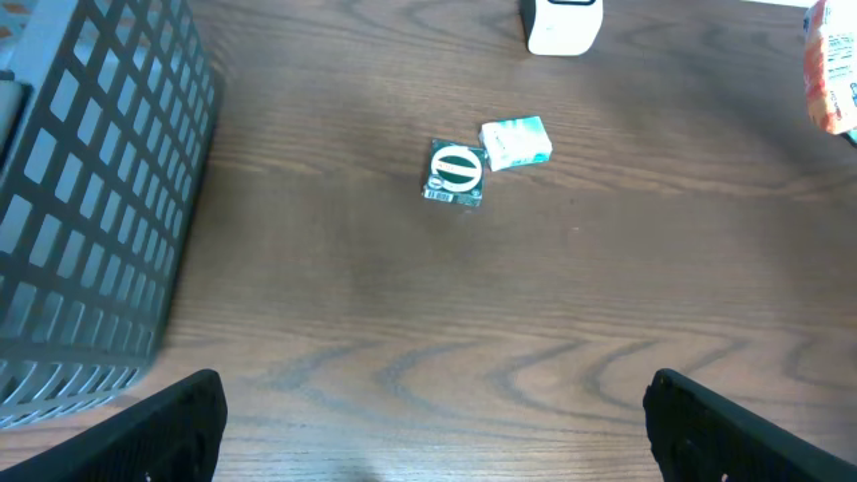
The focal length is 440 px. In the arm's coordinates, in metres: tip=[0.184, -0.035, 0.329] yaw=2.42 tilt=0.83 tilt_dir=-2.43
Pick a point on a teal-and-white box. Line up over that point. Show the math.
Teal-and-white box: pixel (516, 141)
Going straight down, the gripper lands at: (377, 405)
Error right in the picture ≈ 0.141 m
Error up in the picture ≈ 0.282 m
Picture right, in the arm's axes = (cos(yaw), sin(yaw)) = (cos(2.42), sin(2.42)) = (-0.751, 0.661)
Picture up, in the arm's axes = (-sin(yaw), cos(yaw)) = (-0.661, -0.751)
Move = error right · picture right + error up · picture up = 0.141 · (-0.751, 0.661) + 0.282 · (-0.661, -0.751) = (-0.292, -0.119) m
Target = tip + move = (0.184, -0.035) + (-0.292, -0.119) = (-0.108, -0.154) m
Length of the move = √((-0.292)² + (-0.119)²) = 0.315 m
Lined up already (within 0.02 m)? 0.315 ≥ 0.02, so no
